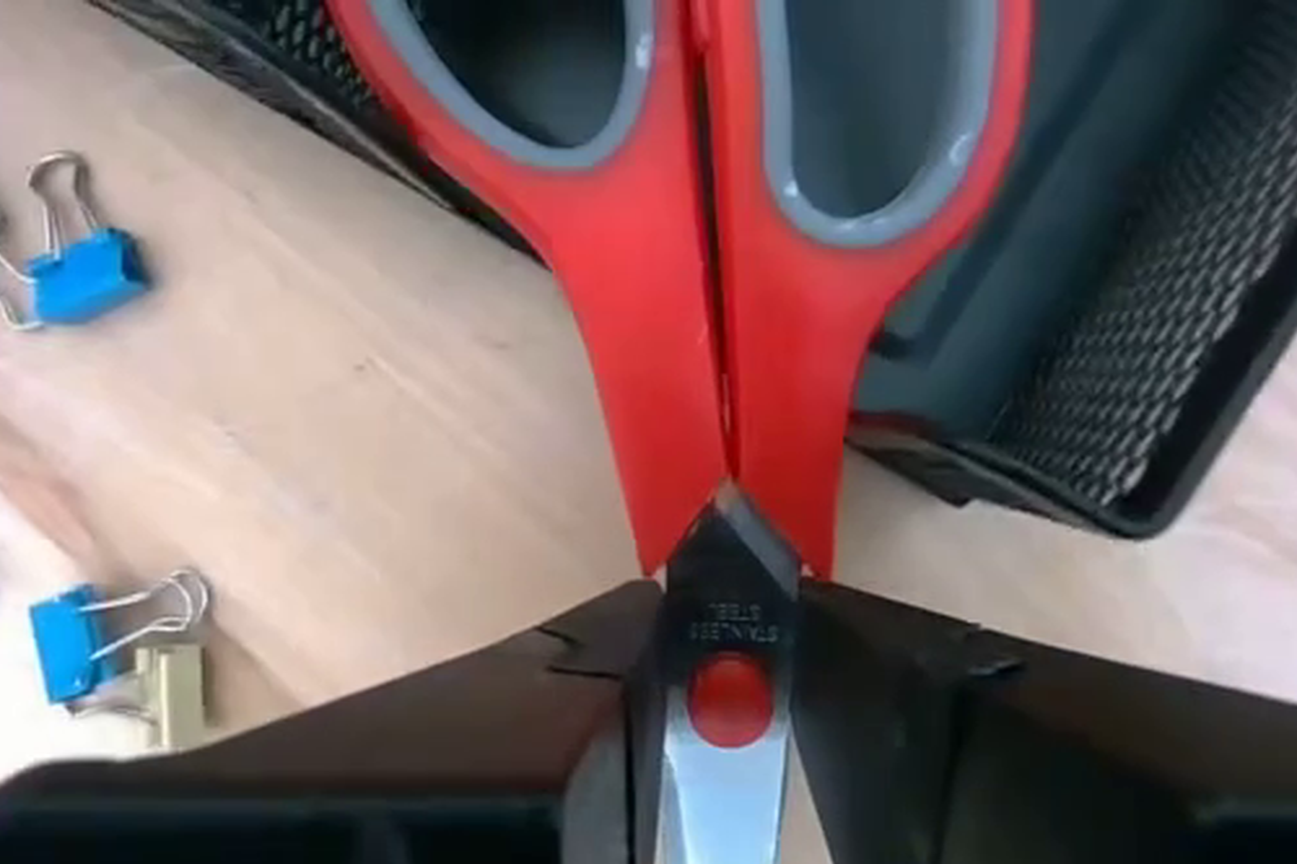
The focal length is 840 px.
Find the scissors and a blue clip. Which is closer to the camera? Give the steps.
Scissors: pixel (730, 286), depth ≈ 9.0 cm
Blue clip: pixel (79, 670), depth ≈ 12.8 cm
Comparison: 9.0 < 12.8
Answer: scissors
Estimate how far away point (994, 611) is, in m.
0.12
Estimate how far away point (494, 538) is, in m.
0.13
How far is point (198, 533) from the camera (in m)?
0.13
